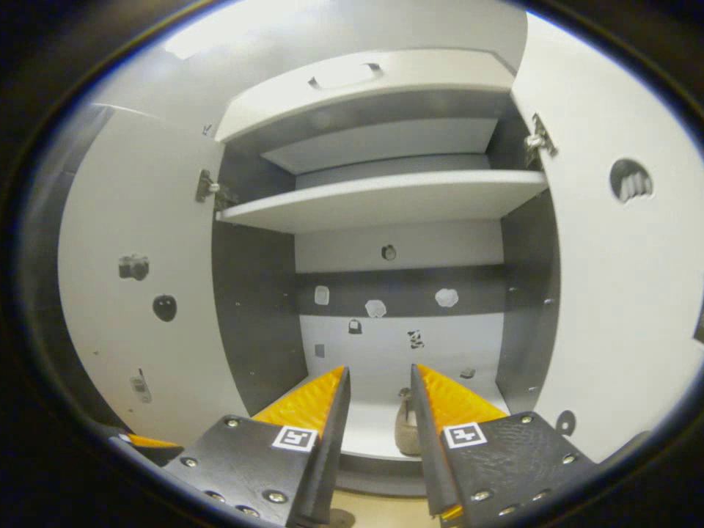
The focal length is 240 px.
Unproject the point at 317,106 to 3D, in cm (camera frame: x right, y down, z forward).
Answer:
(-6.0, -26.6, 27.9)

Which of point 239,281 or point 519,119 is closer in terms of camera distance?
point 519,119

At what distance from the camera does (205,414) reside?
0.25 meters

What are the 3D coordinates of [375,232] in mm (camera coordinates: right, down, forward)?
(54, -84, 556)

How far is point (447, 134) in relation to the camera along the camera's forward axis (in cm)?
36.5

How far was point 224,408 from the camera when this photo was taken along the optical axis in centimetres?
29.8

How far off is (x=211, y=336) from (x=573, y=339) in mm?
488

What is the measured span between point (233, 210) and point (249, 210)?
4.1 cm

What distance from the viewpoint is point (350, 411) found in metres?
0.42

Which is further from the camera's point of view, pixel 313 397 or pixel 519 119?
pixel 519 119

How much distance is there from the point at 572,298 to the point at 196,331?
19.24 inches

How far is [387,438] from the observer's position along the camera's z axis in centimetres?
31.4

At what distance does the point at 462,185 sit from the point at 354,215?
0.22 meters

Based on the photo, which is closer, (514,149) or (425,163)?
(514,149)

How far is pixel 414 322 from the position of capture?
1.700 feet

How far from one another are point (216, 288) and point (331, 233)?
1.071ft

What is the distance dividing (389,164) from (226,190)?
1.207ft

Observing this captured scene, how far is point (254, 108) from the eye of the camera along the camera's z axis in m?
0.32

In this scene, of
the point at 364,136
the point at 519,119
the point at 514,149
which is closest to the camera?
the point at 519,119

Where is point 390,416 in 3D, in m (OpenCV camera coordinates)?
(0.070, 0.358, 0.392)

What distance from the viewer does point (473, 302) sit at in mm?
474

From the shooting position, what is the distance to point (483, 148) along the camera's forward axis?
1.330 ft

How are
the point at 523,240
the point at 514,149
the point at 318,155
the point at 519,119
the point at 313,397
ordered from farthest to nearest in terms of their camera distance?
1. the point at 318,155
2. the point at 523,240
3. the point at 514,149
4. the point at 519,119
5. the point at 313,397
